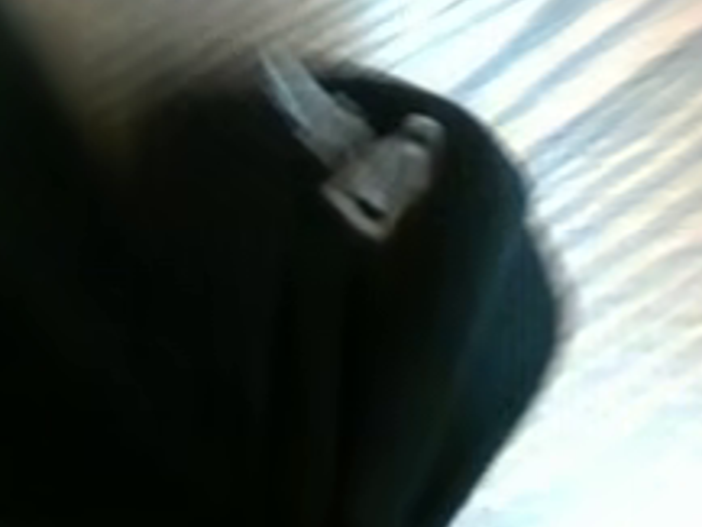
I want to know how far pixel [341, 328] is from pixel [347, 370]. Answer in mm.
10 mm.
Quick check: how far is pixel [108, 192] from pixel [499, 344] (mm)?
94 mm.
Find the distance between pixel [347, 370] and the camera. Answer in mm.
238 mm.
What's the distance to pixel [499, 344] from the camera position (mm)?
241 mm.
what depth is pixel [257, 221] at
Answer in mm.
230 mm.
